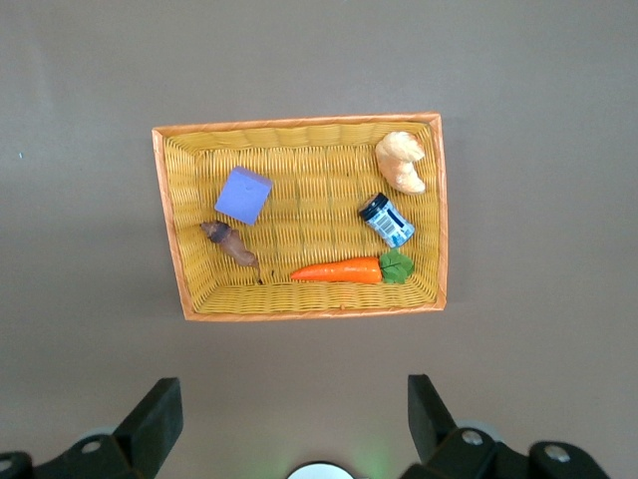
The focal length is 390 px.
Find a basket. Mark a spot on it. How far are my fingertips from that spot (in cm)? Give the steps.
Where the fingertips would meet: at (296, 381), depth ≈ 16.4 cm
Basket: at (317, 160), depth ≈ 57.9 cm
Ahead = object depth - fingertip depth = 57.9 - 16.4 = 41.5 cm
Right of the fingertips ≈ 0.5 cm
Down from the fingertips ≈ -18.1 cm
Distance = √(ahead² + right² + down²) = √(41.5² + 0.5² + (-18.1)²) = 45.3 cm
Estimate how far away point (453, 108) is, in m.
0.568
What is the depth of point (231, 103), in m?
0.569
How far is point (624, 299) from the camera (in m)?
0.624
